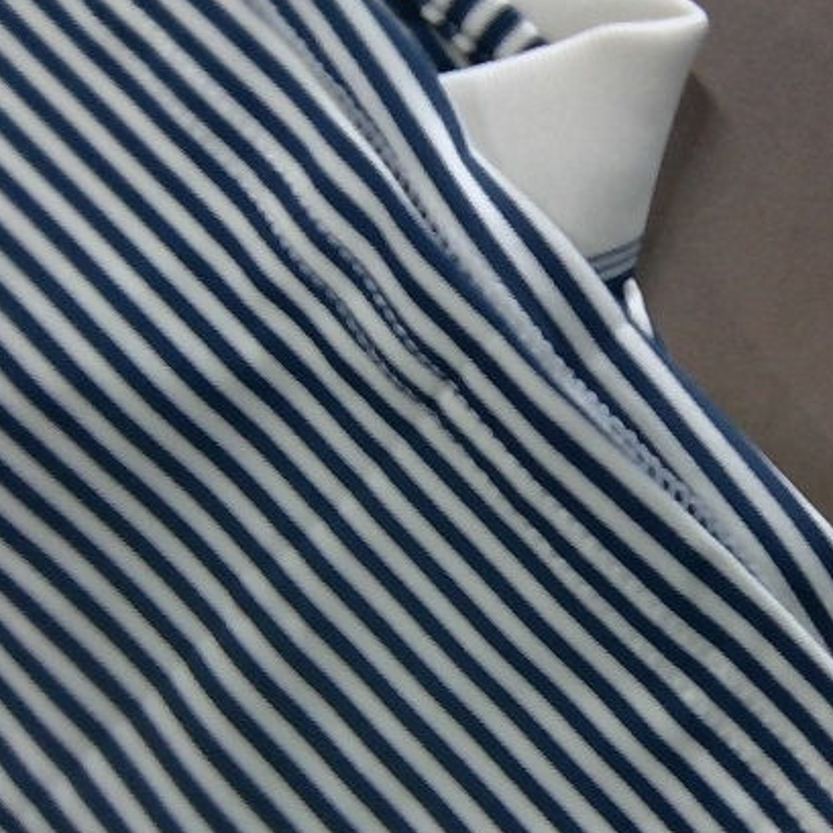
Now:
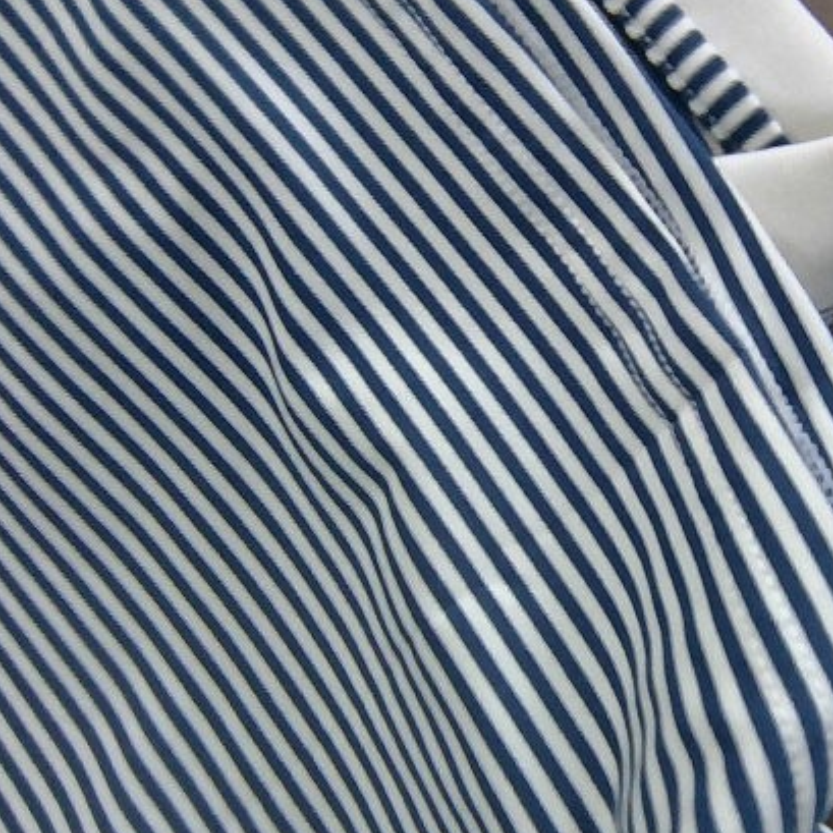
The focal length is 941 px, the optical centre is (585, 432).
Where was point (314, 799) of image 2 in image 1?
out of view
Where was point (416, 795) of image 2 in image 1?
out of view
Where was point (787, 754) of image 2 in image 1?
out of view
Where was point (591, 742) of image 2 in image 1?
out of view
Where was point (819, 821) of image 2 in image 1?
out of view
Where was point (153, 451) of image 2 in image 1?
out of view
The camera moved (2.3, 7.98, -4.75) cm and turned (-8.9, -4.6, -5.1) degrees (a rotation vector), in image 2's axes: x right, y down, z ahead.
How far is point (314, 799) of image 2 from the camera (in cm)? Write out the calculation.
Match in image 1: out of view, so can't triangulate
Estimated depth ~ 21.3 cm
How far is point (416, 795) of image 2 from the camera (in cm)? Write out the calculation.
Match in image 1: out of view, so can't triangulate
Estimated depth ~ 19.8 cm
